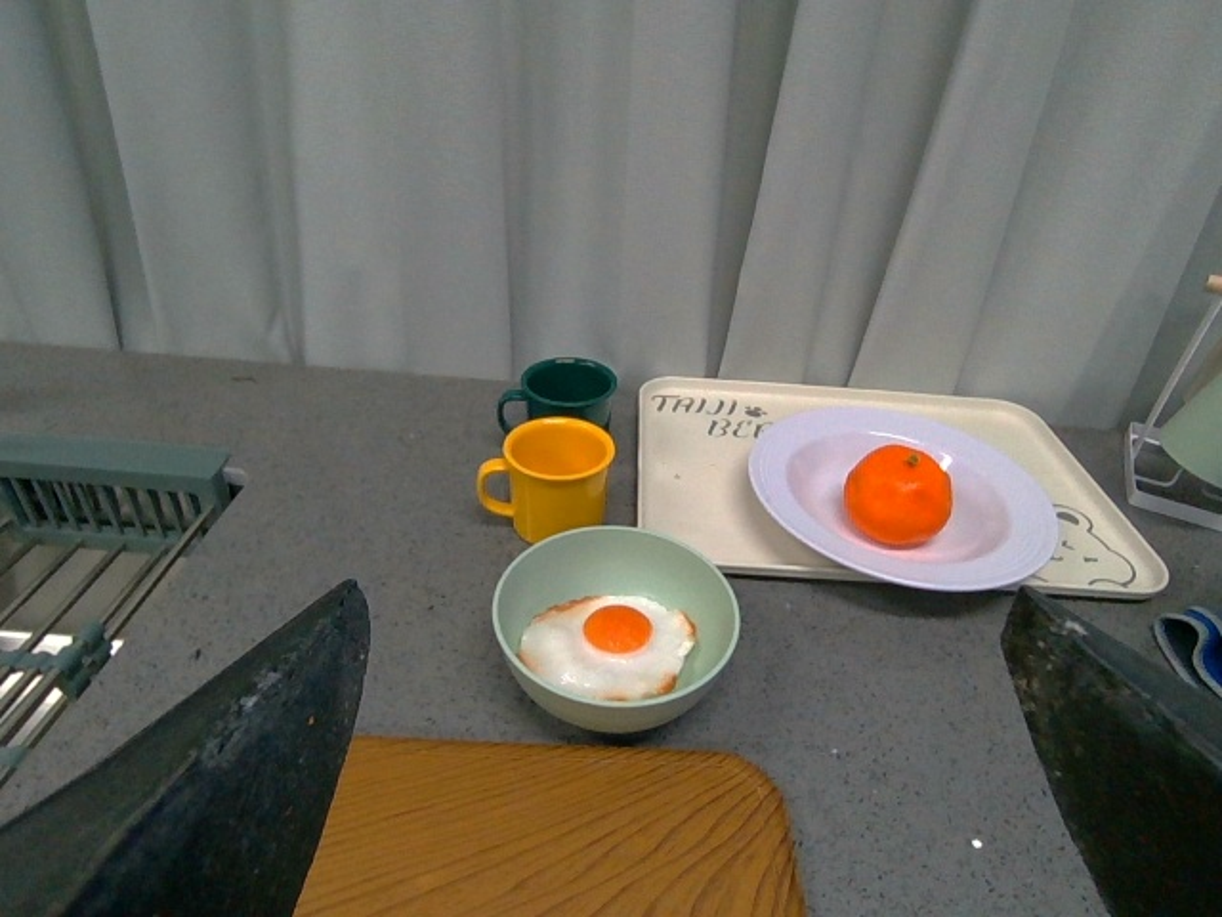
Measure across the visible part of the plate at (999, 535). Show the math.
Real size ≈ 22.5 cm
Edge pixels: (752, 448), (1053, 548)
Apparent size = √((1053 − 752)² + (548 − 448)²) = 317 px
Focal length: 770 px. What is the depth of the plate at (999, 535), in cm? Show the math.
Distance from the camera = focal length × real size ÷ apparent size = 770 × 22.5 ÷ 317 = 54.7 cm
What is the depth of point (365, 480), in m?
0.598
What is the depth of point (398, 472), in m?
0.608
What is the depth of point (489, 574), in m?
0.511
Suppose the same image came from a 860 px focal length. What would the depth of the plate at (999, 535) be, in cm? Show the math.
Distance from the camera = focal length × real size ÷ apparent size = 860 × 22.5 ÷ 317 = 61.0 cm
